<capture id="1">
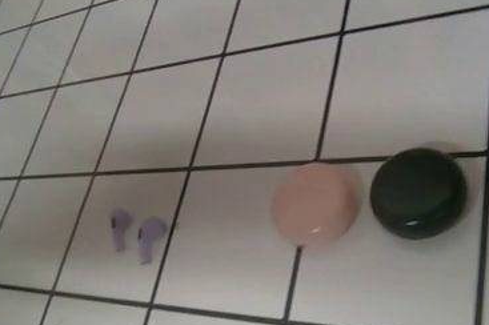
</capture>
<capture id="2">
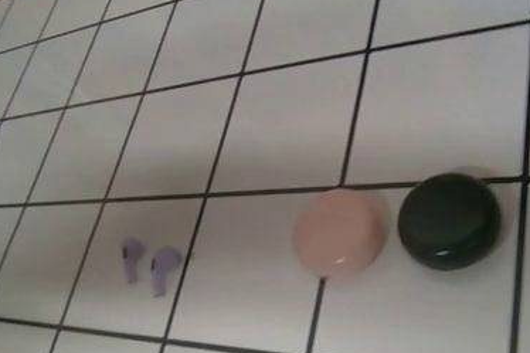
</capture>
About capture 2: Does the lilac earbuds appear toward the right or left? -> Left.
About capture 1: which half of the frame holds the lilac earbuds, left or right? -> Left.
